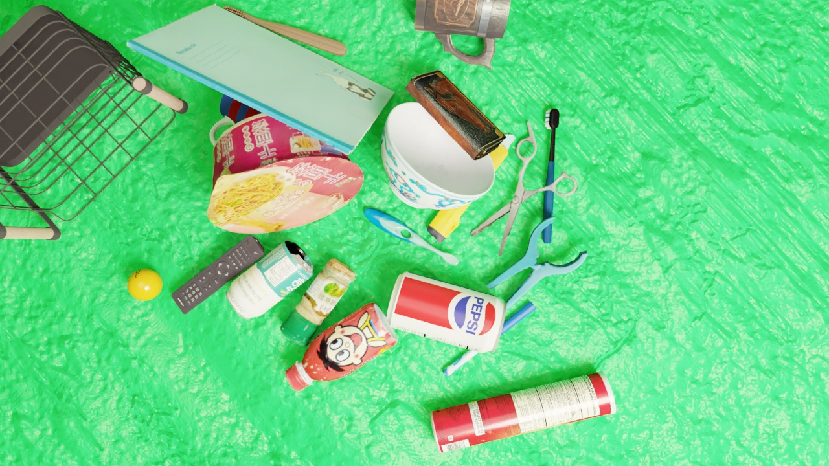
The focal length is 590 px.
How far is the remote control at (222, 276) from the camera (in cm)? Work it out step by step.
Edge pixels: (177, 305), (259, 242)
Physical size parallel to the image plane ≈ 12.9 cm
Size in pixels = √((259 − 177)² + (305 − 242)²) = 103 px
Depth = focal length × physical size ÷ size in pixels = 590 × 12.9 ÷ 103 = 73.9 cm
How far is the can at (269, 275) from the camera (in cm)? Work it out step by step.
Edge pixels: (234, 309), (306, 254)
Physical size parallel to the image plane ≈ 11.2 cm
Size in pixels = √((306 − 234)² + (309 − 254)²) = 91 px
Depth = focal length × physical size ÷ size in pixels = 590 × 11.2 ÷ 91 = 72.6 cm
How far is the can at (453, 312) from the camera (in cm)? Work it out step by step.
Edge pixels: (390, 298), (501, 329)
Physical size parallel to the image plane ≈ 13.9 cm
Size in pixels = √((501 − 390)² + (329 − 298)²) = 115 px
Depth = focal length × physical size ÷ size in pixels = 590 × 13.9 ÷ 115 = 71.3 cm
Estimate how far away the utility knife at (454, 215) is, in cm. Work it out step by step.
Edge pixels: (514, 139), (430, 234)
Physical size parallel to the image plane ≈ 15.8 cm
Size in pixels = √((514 − 430)² + (234 − 139)²) = 127 px
Depth = focal length × physical size ÷ size in pixels = 590 × 15.8 ÷ 127 = 73.4 cm
